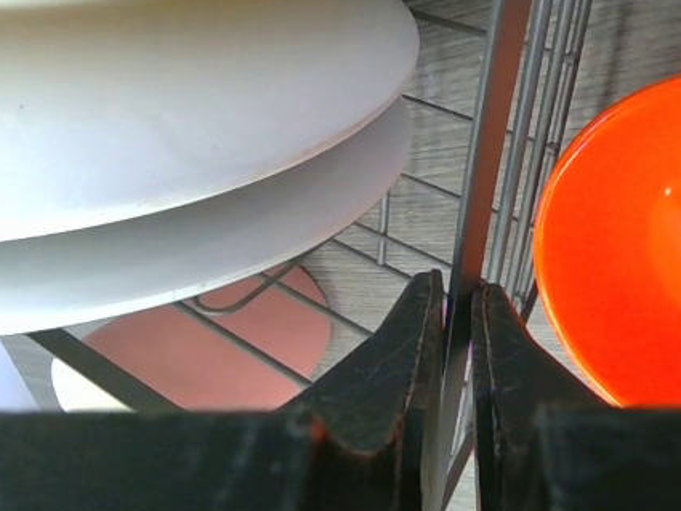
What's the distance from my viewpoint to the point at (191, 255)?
Its depth is about 5.7 in.
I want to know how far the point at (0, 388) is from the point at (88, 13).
Approximately 28.3 in.
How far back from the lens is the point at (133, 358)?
Around 11.5 in.
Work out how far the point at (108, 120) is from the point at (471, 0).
My estimate is 5.5 in.
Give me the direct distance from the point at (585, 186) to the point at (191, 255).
4.0 in
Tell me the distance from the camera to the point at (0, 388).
I'd estimate 30.3 in.
